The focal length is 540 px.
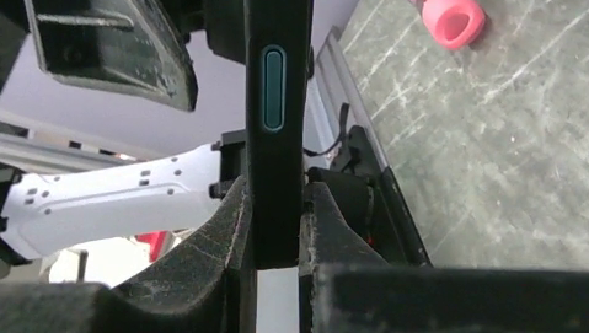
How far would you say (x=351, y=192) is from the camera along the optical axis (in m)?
0.48

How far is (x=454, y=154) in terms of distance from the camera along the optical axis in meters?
0.42

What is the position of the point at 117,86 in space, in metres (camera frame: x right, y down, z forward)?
(-0.064, -0.029, 0.192)

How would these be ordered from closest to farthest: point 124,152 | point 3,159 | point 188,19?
point 188,19, point 3,159, point 124,152

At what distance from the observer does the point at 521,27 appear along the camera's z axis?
1.222 ft

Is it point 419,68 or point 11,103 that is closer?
point 419,68

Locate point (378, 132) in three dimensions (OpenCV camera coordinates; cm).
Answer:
(8.5, -3.6, 54.2)

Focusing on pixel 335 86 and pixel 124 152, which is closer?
pixel 335 86

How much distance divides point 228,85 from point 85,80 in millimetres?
551

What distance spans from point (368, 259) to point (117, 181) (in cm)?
41.0

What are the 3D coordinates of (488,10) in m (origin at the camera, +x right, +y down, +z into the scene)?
(0.155, -0.125, 0.413)

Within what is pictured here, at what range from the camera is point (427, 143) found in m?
0.46

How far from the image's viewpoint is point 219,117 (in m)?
0.79

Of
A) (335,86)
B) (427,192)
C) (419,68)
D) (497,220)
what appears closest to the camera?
(497,220)

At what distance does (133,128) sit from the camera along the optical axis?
2.617 feet

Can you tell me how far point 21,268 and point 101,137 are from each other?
319 millimetres

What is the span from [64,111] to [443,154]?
56.8cm

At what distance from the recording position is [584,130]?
1.008ft

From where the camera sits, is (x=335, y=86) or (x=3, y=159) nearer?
(x=335, y=86)

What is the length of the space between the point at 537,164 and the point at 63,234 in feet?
1.26

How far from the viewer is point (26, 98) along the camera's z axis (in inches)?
29.59

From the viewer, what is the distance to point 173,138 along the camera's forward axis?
81.2cm

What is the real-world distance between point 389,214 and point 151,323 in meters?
0.44
